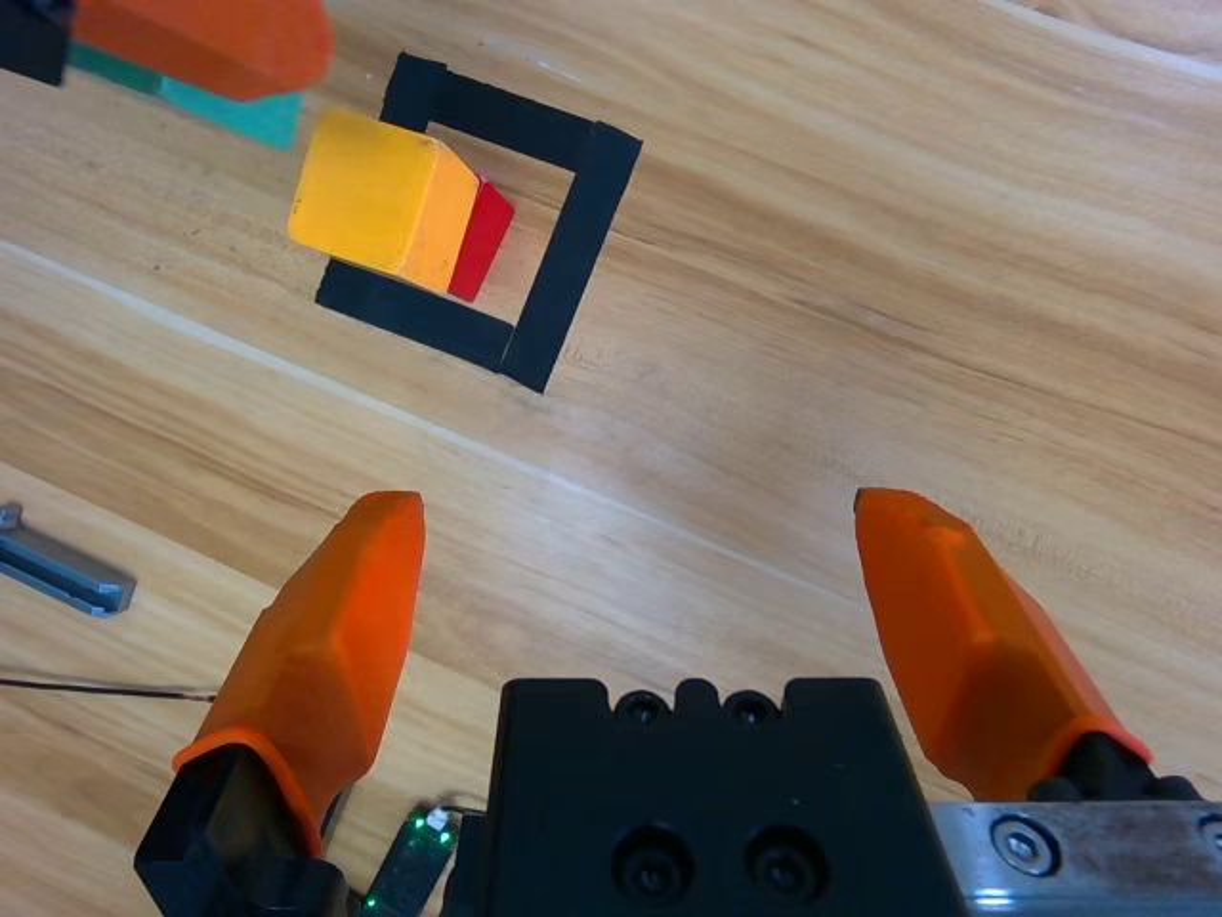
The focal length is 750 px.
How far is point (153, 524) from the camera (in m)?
0.32
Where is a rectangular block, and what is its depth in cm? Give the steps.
Location: (493, 211)
Opposite edges: (466, 300), (499, 191)
Apparent size = √((499 − 466)² + (300 − 191)²) = 114 px
Actual size ≈ 4.1 cm
Distance from the camera = focal length × actual size / apparent size = 750 × 4.1 / 114 = 27.0 cm
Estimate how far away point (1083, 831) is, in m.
0.07
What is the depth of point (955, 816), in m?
0.07
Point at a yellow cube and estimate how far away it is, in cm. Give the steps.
Location: (384, 201)
Opposite edges: (301, 173), (467, 224)
Apparent size = √((467 − 301)² + (224 − 173)²) = 174 px
Actual size ≈ 5.1 cm
Distance from the camera = focal length × actual size / apparent size = 750 × 5.1 / 174 = 22.0 cm
